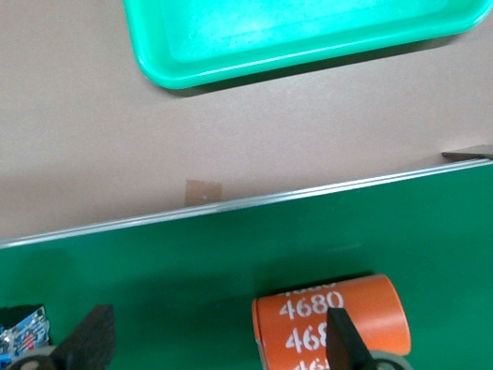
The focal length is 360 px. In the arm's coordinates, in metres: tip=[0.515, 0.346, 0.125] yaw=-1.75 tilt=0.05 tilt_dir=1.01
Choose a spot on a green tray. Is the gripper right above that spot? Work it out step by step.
Green tray: at (210, 20)
Going straight down, the gripper lands at: (233, 272)
Error right in the picture: about -0.018 m
Error up in the picture: about 0.173 m
Picture right, in the arm's axes = (cos(yaw), sin(yaw)) = (cos(-1.75), sin(-1.75)) = (-0.178, -0.984)
Picture up, in the arm's axes = (-sin(yaw), cos(yaw)) = (0.984, -0.178)
Move = error right * picture right + error up * picture up = -0.018 * (-0.178, -0.984) + 0.173 * (0.984, -0.178) = (0.173, -0.013) m
Goal = tip + move = (0.515, 0.346) + (0.173, -0.013) = (0.688, 0.333) m
Length of the move = sqrt(0.173^2 + (-0.013)^2) = 0.173 m
Lined up (within 0.02 m)? 0.173 >= 0.02, so no
